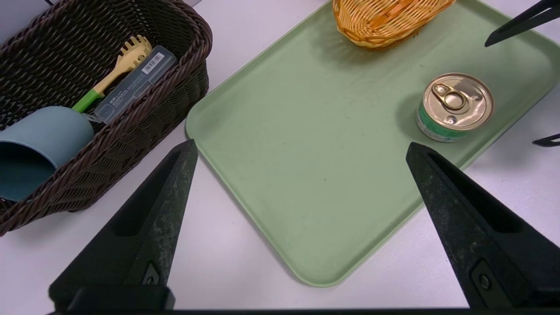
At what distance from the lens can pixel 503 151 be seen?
11.49 inches

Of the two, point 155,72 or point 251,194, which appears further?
point 155,72

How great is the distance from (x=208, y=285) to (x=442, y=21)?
0.424 metres

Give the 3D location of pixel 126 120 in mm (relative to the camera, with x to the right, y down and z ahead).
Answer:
(-144, -37, 264)

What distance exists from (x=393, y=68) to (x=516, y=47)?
14.0 centimetres

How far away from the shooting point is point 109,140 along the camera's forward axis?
0.262 metres

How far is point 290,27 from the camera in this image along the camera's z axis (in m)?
0.398

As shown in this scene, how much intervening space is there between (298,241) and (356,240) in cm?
5.9

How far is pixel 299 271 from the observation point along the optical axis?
286mm

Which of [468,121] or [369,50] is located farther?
[369,50]

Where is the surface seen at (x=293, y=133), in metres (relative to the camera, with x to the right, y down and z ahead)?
(0.016, -0.031, 0.339)

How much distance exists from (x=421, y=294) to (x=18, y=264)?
46.3 cm

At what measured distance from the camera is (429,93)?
28.9 centimetres

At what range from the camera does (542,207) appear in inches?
10.56

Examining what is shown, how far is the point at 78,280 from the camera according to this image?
0.062 meters

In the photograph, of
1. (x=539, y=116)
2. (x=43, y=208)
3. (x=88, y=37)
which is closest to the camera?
(x=43, y=208)

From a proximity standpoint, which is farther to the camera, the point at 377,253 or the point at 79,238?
the point at 79,238

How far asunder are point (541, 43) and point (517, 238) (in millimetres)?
377

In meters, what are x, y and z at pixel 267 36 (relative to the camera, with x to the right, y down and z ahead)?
(-0.017, -0.174, 0.400)

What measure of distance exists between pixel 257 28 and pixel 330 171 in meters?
0.241

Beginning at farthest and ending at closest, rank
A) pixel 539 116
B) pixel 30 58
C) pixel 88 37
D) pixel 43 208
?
1. pixel 88 37
2. pixel 30 58
3. pixel 539 116
4. pixel 43 208

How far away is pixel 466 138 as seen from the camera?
0.302m

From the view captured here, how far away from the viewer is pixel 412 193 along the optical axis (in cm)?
29.2
